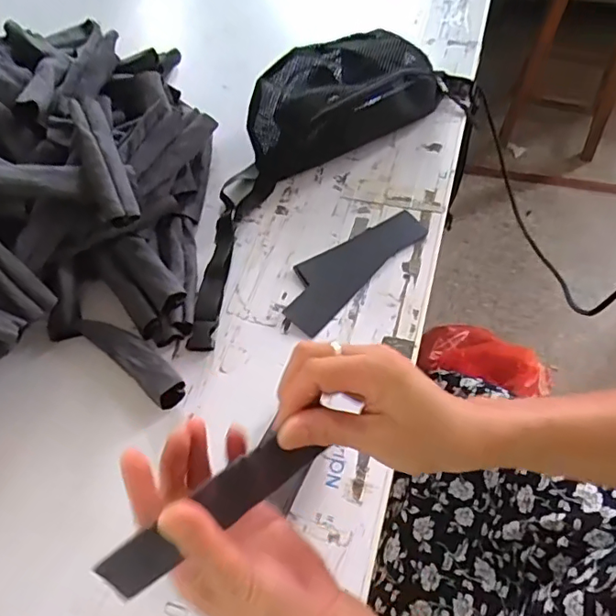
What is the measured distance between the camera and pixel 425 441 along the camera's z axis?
1.022 feet

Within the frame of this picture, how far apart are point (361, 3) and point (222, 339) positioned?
2.978 ft

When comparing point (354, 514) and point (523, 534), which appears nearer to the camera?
point (354, 514)

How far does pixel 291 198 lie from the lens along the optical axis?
651 mm

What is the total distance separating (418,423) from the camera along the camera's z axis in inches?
12.15

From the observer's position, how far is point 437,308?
147.8 cm

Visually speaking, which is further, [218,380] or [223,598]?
[218,380]

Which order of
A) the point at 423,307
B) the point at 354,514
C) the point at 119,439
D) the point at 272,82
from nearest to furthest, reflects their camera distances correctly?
the point at 354,514, the point at 119,439, the point at 423,307, the point at 272,82

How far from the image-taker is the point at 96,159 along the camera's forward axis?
513mm

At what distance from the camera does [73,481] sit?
496 millimetres

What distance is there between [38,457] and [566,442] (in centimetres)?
46.7

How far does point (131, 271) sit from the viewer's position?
0.561 metres

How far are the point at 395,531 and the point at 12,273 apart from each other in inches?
21.01

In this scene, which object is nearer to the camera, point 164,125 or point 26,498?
point 26,498

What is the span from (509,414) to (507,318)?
1.151m

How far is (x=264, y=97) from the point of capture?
651 mm

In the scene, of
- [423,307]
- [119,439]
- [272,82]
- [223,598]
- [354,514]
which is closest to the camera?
[223,598]

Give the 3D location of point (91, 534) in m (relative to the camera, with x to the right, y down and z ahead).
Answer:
(-0.192, 0.201, 0.465)

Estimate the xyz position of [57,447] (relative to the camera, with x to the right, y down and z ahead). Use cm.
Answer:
(-24.7, 13.8, 51.6)

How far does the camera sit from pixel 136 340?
54.4 centimetres

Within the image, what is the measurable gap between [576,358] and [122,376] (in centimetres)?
120.6

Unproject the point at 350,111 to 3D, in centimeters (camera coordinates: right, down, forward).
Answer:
(5.2, -24.1, 64.4)

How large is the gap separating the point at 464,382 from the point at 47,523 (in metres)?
0.547
